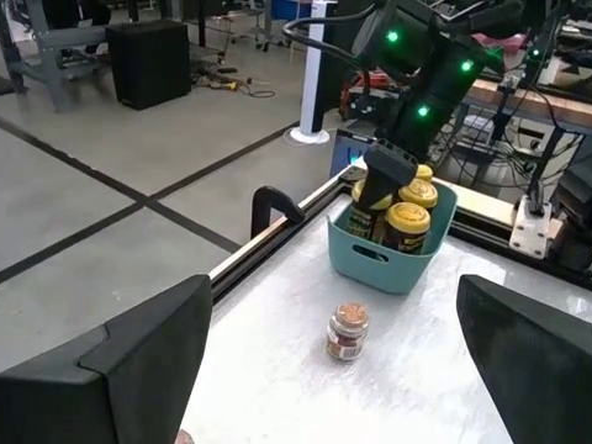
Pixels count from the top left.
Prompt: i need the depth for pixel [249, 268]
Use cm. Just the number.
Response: 53.4

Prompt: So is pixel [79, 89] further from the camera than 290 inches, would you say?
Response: No.

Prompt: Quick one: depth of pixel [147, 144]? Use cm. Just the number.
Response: 275.1

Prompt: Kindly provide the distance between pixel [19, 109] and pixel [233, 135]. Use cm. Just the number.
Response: 167.8

